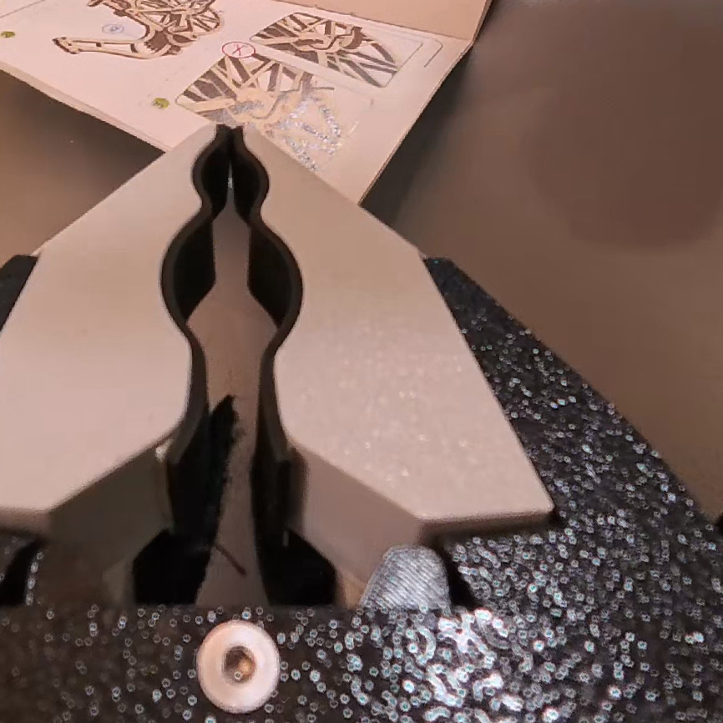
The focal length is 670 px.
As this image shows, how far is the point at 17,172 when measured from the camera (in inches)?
7.22

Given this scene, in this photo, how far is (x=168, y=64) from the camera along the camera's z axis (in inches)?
6.04

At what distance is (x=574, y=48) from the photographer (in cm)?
18.2

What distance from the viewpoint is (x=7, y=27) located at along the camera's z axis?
149mm

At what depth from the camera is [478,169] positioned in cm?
17.4

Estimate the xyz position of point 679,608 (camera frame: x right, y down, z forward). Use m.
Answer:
(0.025, 0.019, 0.070)

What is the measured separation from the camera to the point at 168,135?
0.460ft

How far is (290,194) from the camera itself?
106mm

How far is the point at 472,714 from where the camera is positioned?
5.7cm

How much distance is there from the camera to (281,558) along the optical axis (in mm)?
151

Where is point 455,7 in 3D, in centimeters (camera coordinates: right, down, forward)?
(2.8, -10.3, 18.4)
